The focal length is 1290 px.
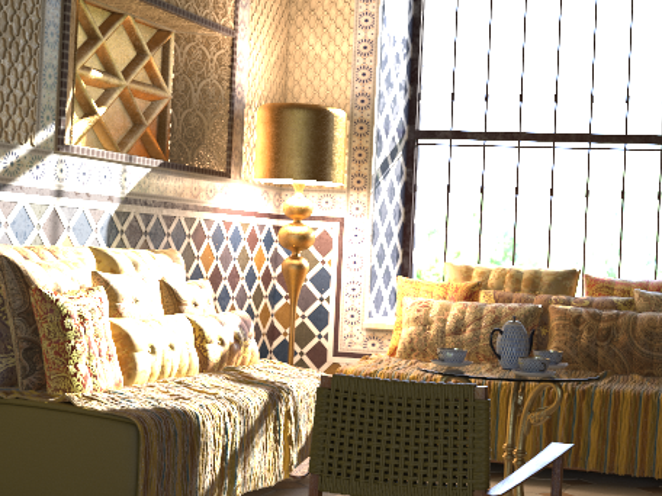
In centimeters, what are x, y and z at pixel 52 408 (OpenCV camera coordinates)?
(-146, 85, 703)

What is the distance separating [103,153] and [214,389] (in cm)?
185

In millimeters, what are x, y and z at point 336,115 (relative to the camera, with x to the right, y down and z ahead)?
(47, -1074, 10476)

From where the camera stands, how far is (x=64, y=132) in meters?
8.38

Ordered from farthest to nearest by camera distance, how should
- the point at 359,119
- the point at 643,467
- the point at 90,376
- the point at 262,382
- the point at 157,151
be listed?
the point at 359,119, the point at 157,151, the point at 643,467, the point at 262,382, the point at 90,376

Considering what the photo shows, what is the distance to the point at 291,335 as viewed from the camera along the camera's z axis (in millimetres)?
10690

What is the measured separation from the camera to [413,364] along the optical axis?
33.4ft

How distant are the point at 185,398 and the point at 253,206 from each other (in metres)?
3.73

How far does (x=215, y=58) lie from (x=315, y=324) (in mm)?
2532

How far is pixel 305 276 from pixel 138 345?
3.01m

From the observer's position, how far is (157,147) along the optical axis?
10050 millimetres

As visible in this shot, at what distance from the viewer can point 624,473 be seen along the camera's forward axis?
915cm

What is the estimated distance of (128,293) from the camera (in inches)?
322

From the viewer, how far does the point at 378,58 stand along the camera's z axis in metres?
11.3

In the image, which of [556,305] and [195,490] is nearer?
[195,490]

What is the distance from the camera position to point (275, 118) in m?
10.4

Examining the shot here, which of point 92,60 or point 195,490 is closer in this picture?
point 195,490

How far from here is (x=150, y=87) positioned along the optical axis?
9.93 m

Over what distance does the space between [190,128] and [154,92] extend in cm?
53

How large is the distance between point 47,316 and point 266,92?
451 centimetres

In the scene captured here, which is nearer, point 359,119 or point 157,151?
point 157,151

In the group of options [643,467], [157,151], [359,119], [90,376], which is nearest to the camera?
[90,376]

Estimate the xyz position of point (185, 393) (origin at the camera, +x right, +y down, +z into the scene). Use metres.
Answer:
(-0.86, 0.87, 7.77)
